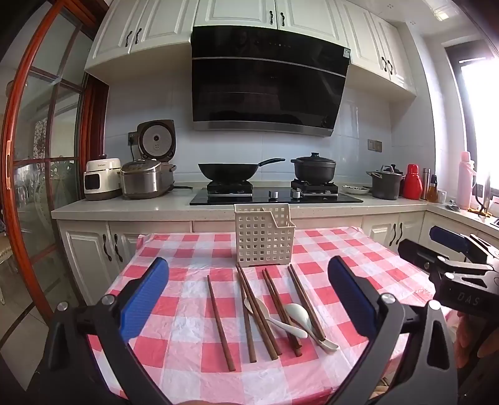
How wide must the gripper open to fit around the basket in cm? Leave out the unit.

14.2

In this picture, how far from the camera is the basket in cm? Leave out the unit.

45.3

